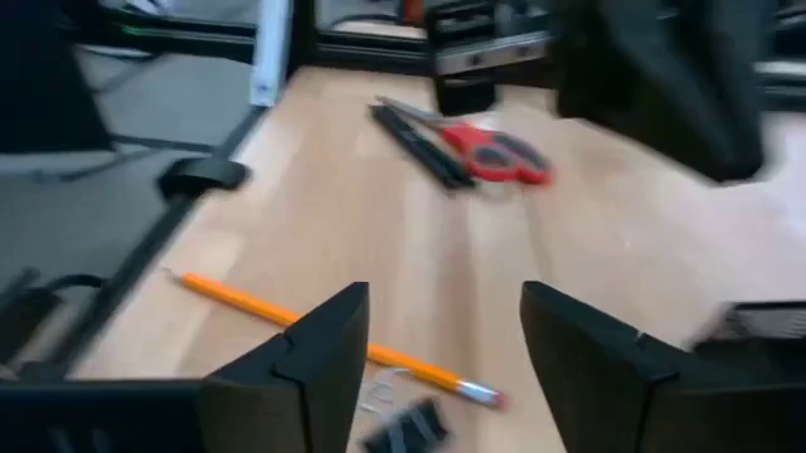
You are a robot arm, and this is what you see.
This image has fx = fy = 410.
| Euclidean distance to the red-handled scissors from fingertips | 230 mm |
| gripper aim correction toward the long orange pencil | 20 mm left, then 68 mm down |
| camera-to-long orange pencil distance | 191 mm |
